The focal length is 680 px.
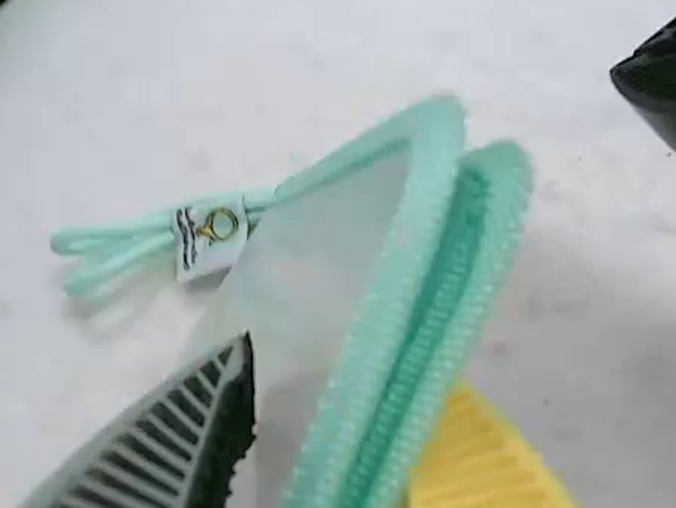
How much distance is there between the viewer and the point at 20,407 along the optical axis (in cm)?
24.8

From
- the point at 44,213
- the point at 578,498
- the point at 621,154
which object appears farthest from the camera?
the point at 44,213

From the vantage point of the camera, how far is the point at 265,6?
33.8 cm

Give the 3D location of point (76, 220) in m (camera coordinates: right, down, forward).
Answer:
(-0.115, -0.015, 0.293)

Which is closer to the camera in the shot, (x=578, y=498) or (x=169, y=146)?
(x=578, y=498)

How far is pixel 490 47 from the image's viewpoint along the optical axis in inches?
11.11

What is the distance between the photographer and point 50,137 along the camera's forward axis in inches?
12.91

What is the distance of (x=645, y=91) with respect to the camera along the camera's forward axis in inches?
6.25

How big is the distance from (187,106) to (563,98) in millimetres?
164

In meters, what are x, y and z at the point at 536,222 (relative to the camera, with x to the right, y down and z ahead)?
(0.067, -0.011, 0.234)

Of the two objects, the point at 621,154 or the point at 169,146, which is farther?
the point at 169,146

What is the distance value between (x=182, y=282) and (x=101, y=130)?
0.108 m

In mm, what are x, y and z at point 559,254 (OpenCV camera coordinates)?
(72, 0, 225)

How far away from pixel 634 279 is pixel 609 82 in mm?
83

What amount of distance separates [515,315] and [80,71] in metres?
0.259

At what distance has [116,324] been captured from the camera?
0.844ft

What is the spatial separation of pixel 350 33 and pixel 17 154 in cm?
17.2

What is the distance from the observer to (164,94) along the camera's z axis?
1.060ft

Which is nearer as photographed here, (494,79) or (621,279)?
(621,279)

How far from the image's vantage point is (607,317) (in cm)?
21.1

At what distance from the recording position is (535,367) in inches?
8.18

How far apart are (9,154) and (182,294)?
5.56 inches

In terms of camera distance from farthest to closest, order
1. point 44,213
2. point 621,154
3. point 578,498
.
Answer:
point 44,213
point 621,154
point 578,498
